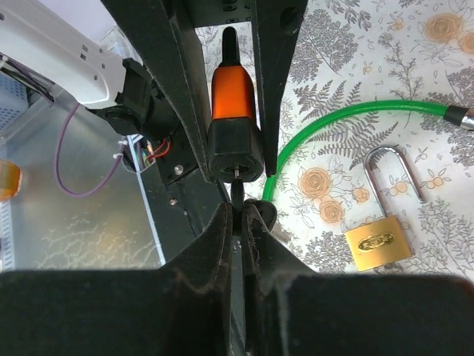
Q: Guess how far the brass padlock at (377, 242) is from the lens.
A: 14.3 in
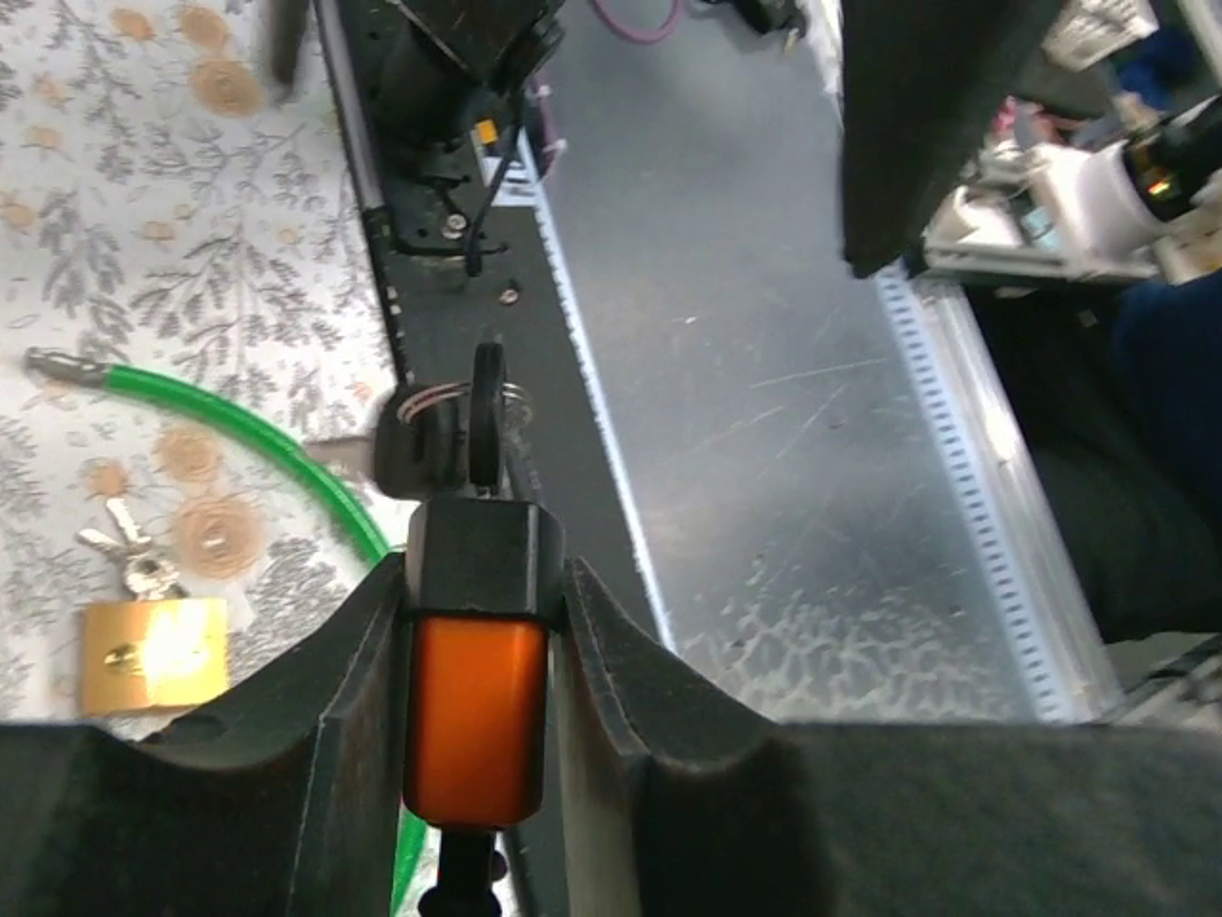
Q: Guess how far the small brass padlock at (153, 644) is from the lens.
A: 13.4 in
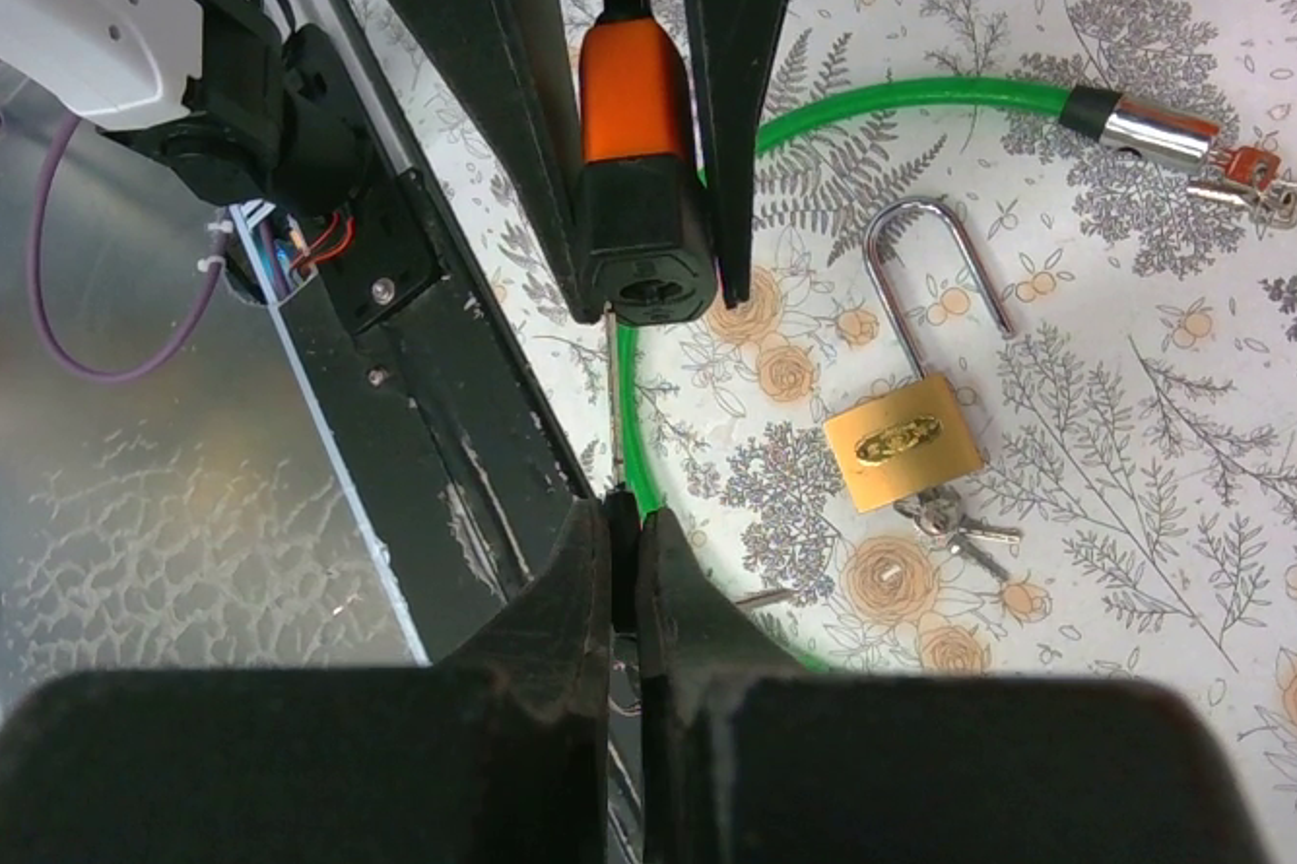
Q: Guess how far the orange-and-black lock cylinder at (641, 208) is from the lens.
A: 5.2 in
